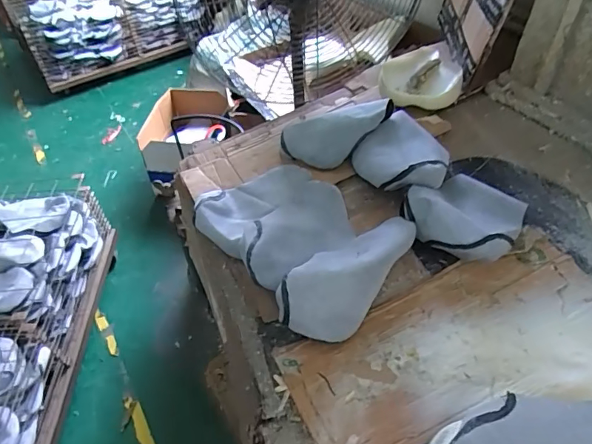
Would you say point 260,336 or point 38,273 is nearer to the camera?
point 260,336

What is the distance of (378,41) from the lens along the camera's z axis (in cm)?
209.7

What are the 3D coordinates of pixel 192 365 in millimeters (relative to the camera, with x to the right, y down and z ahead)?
(-363, 498, 1538)

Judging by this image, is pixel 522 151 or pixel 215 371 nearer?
pixel 522 151

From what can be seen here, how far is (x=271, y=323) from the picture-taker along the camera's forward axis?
0.797 metres

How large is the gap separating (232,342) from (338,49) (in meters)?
1.387

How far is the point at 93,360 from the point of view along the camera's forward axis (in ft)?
5.115

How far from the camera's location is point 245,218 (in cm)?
93.4

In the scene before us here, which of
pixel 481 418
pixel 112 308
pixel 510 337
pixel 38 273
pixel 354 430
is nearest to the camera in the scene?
pixel 481 418

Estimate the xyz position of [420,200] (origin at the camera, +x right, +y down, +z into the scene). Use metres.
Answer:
(0.232, -0.041, 0.847)

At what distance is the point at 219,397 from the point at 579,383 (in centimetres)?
106.2

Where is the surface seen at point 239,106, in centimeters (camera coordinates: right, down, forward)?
(-21.3, -43.2, 166.6)

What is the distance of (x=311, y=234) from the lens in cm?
88.5

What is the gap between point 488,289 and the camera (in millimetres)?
800

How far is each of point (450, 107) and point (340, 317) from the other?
684 mm

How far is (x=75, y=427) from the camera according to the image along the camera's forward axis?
1.398m

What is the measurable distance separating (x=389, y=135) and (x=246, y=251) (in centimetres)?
42.2

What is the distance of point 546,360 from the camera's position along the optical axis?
708 millimetres

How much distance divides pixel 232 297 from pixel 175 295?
935 millimetres

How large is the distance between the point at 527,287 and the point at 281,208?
473 millimetres

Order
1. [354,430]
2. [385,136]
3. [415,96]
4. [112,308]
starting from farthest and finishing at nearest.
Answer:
[112,308] > [415,96] > [385,136] > [354,430]

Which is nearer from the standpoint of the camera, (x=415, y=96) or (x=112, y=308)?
(x=415, y=96)

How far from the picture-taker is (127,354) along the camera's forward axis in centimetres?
161.6
